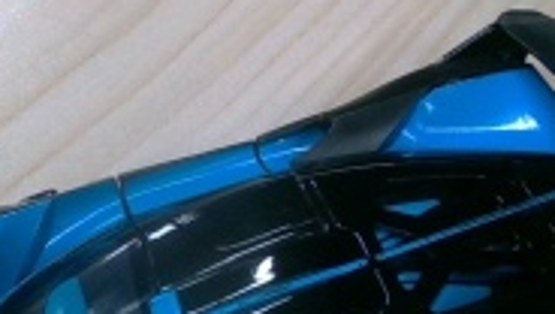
nearer of the surface at (493,80) and the surface at (472,288):
The surface at (472,288).
the surface at (511,285) compared to the surface at (248,4), nearer:
The surface at (511,285).
range to the surface at (76,303):
9 cm.
